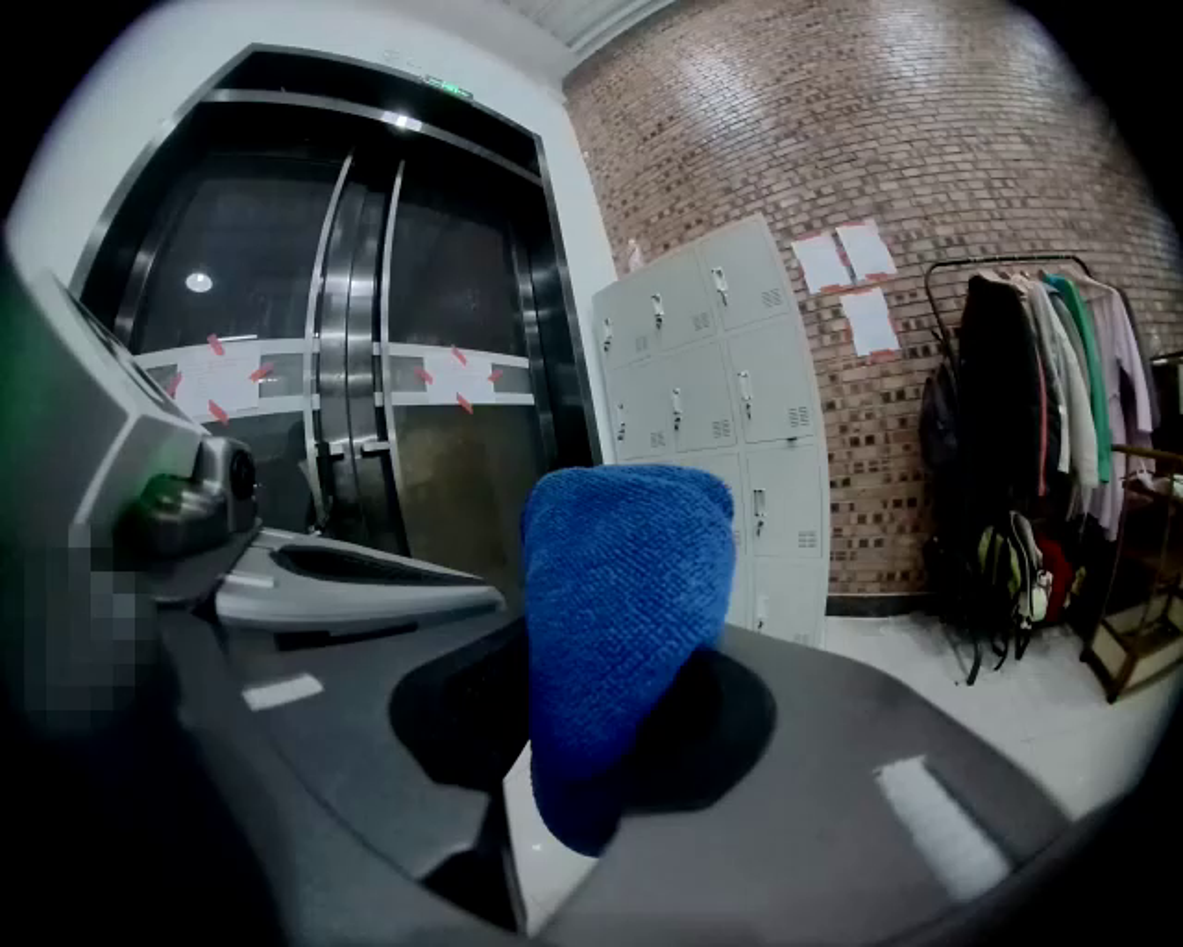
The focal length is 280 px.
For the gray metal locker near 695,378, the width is 0.248 m.
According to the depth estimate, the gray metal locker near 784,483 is 0.904 m from the camera.
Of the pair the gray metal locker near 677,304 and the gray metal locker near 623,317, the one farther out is the gray metal locker near 623,317.
